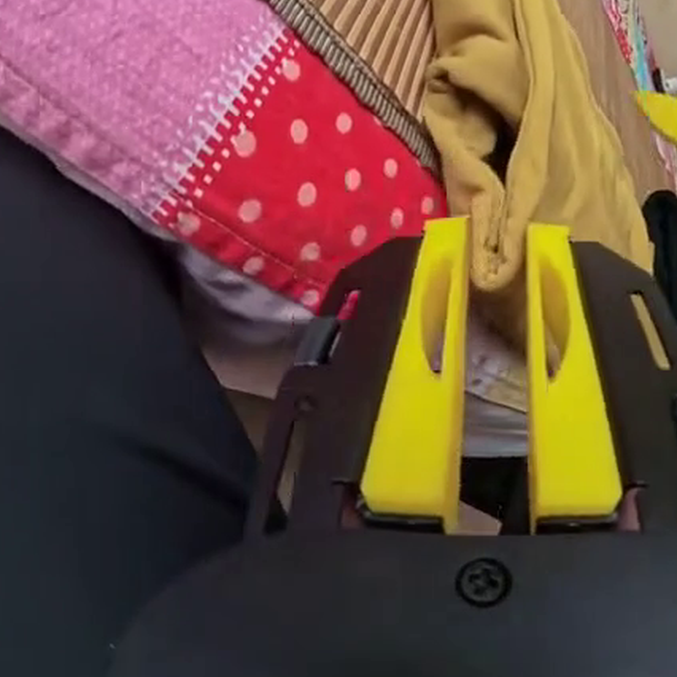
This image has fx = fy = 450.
Prompt: Q: distance between pixel (129, 83) and pixel (626, 112)? [mm] Number only.
Response: 1077

Prompt: Estimate the camera's range to pixel (116, 151). [mm] Number only.
Response: 144

Prompt: Report the depth value at pixel (189, 242). [mm] Number only.
Response: 180

Prompt: Tell which is farther away: pixel (399, 3) or pixel (189, 496).
Response: pixel (399, 3)

Prompt: How much distance separates the camera from pixel (129, 83)? [mm] Number only.
Response: 134

Prompt: How much is the distance from pixel (116, 347) to pixel (399, 3)? [mm] Number only.
Response: 225

Prompt: Does pixel (116, 347) lie beyond 73 millimetres of the camera? Reply YES or NO.
Response: YES

Prompt: Quick one: depth of pixel (626, 112)? [mm] Number only.
Response: 795

